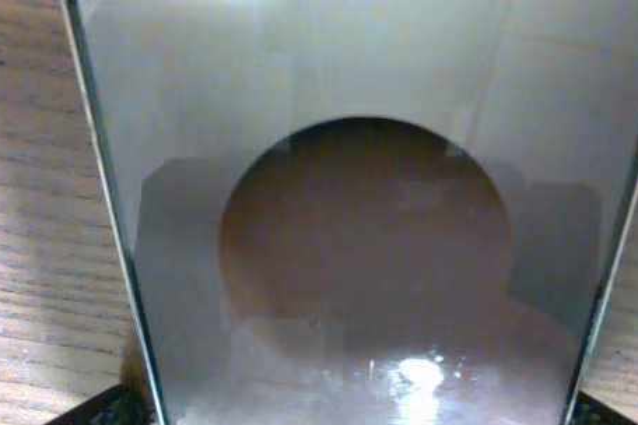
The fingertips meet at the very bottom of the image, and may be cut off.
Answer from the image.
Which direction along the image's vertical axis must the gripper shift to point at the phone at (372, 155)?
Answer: up
